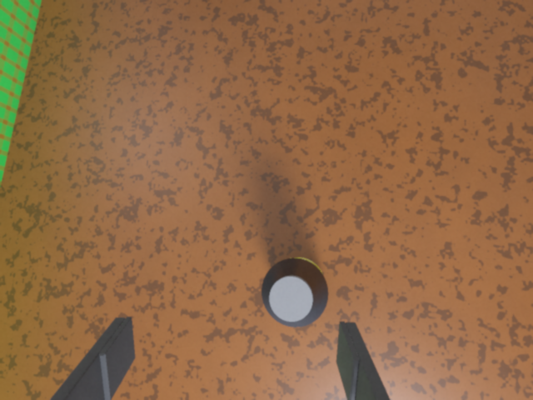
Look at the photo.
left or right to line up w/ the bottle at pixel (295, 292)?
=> right
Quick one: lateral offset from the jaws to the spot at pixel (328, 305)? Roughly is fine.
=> right: 8 centimetres
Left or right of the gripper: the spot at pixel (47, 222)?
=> left
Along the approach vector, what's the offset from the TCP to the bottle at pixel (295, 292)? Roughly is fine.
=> about 10 centimetres
